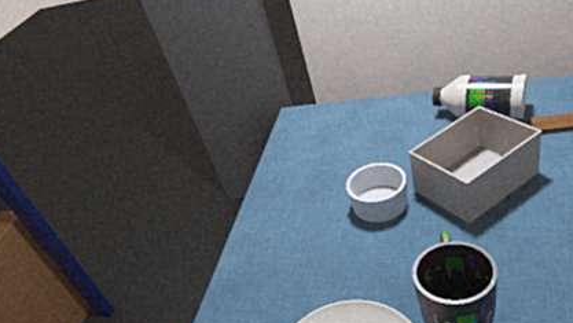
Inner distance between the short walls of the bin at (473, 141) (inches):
5.0
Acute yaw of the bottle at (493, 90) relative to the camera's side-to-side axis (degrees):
25
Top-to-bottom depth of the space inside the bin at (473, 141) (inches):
2.6
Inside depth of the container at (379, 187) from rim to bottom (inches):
1.4
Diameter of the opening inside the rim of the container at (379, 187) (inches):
2.9
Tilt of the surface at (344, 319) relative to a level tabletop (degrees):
34
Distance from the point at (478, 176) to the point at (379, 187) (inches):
6.3
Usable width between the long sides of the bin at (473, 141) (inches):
3.8
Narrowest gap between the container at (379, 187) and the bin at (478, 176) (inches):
0.5
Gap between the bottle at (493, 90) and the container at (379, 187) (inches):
6.5
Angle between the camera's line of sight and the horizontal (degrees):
34
